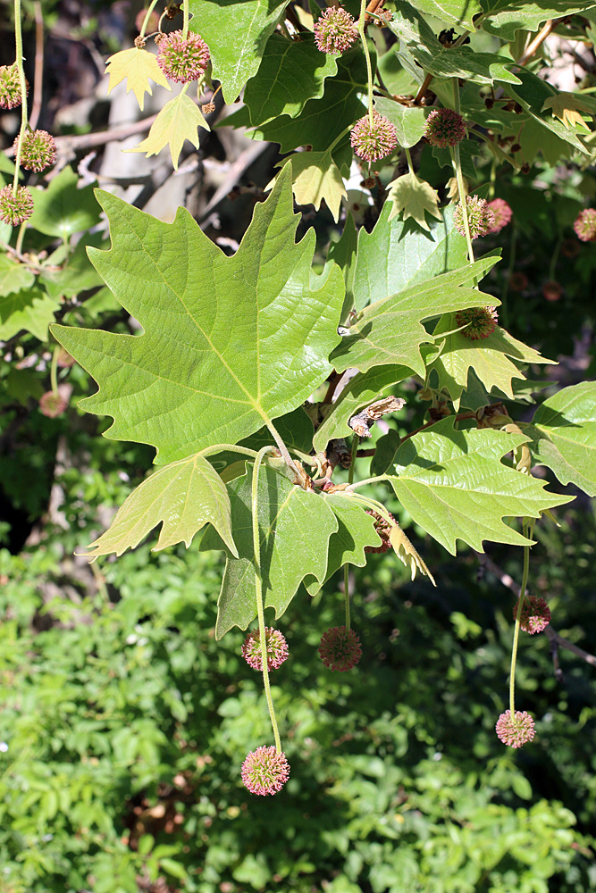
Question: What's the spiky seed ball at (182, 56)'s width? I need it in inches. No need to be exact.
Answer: about 1 in

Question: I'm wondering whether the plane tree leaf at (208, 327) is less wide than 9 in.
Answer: yes

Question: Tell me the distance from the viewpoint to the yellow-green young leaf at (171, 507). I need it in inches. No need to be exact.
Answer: about 14 in

